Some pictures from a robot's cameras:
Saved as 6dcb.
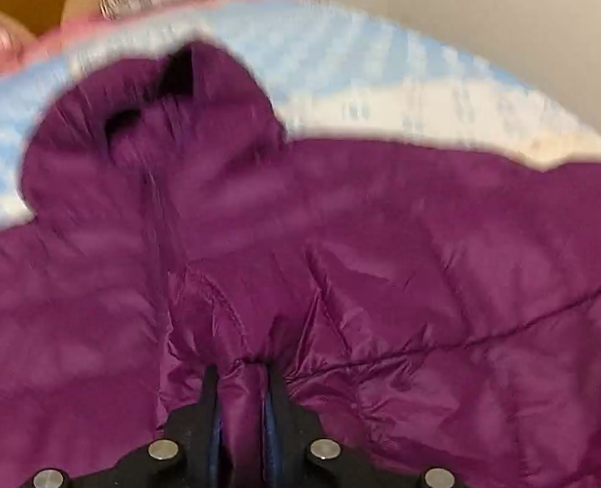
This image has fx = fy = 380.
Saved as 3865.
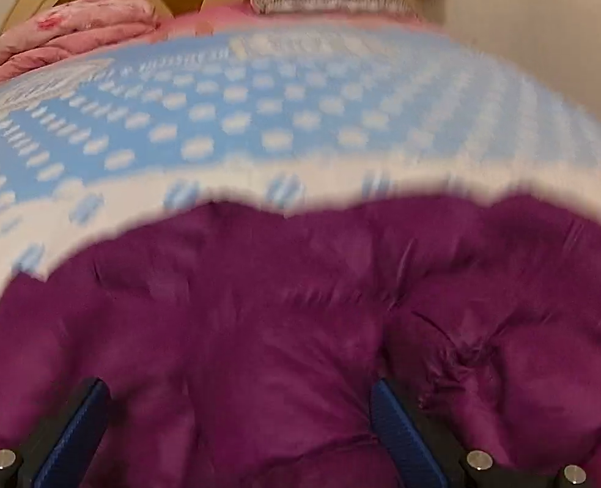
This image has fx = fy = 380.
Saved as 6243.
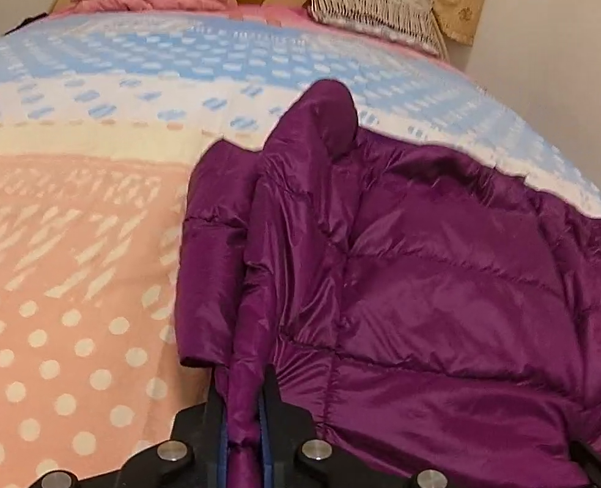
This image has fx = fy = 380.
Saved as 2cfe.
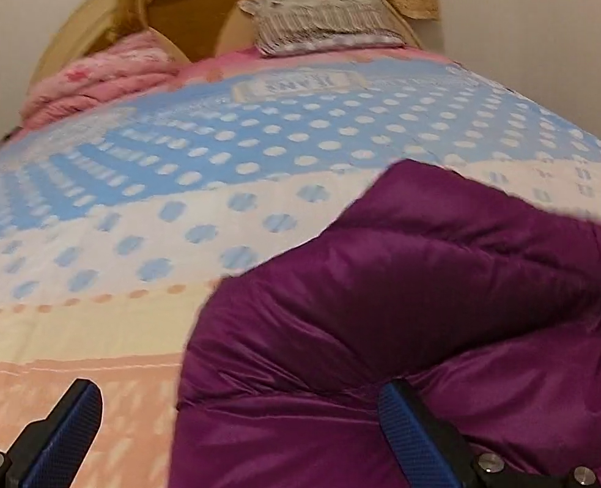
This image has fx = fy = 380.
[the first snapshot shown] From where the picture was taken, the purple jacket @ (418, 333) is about 0.145 m away.
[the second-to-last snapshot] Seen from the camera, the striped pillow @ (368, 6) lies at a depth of 1.291 m.
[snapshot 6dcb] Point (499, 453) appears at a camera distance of 0.112 m.
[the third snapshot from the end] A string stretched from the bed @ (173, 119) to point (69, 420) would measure 0.329 m.
